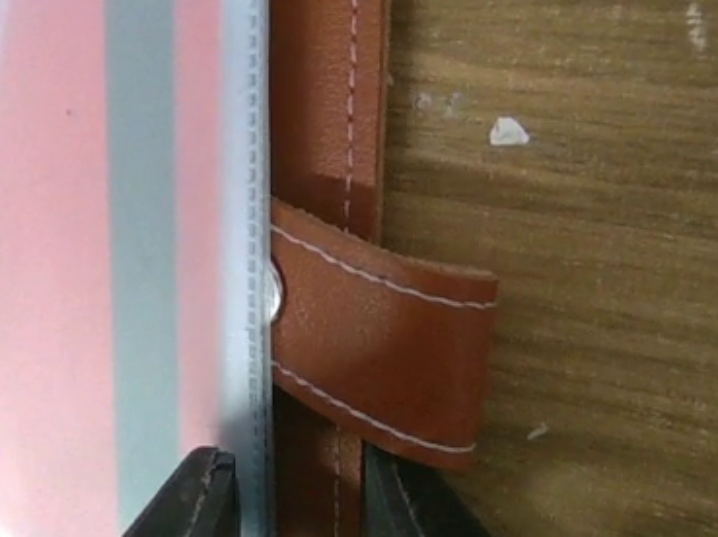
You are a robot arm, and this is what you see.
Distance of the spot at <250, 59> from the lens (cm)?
That's 8.3cm.
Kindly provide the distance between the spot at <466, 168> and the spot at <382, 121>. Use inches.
Around 0.4in, point to point.
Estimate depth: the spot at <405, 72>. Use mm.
The spot at <405, 72> sits about 88mm away.
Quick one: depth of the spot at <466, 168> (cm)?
Somewhere near 8.8cm.
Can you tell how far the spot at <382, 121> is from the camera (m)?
I'd estimate 0.086m.
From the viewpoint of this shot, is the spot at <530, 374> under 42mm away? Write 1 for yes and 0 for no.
0
